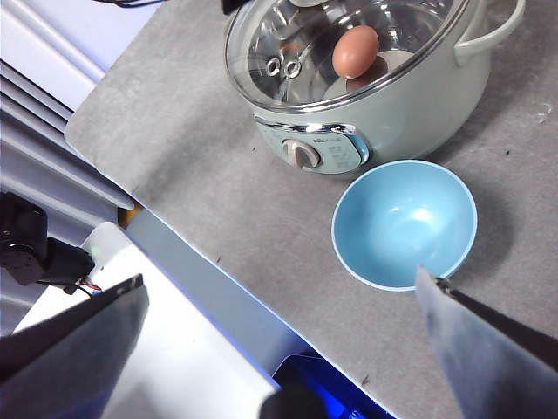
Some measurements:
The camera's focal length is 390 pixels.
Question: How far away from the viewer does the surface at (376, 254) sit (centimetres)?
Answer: 37.3 centimetres

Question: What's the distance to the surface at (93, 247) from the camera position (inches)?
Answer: 23.5 inches

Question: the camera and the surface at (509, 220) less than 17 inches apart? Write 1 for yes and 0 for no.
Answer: 1

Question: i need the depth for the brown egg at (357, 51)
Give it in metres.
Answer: 0.401 metres

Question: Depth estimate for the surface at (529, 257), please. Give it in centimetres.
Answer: 32.7 centimetres

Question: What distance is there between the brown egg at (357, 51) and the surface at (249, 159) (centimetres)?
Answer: 19.6 centimetres

